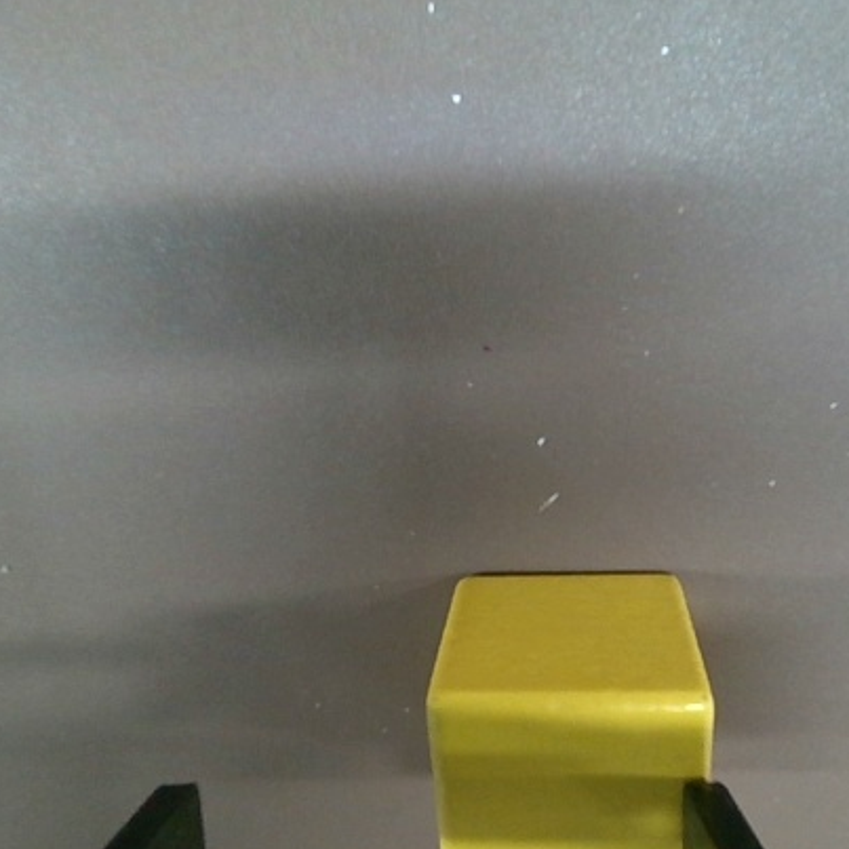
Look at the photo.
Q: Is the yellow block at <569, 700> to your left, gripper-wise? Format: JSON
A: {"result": false}
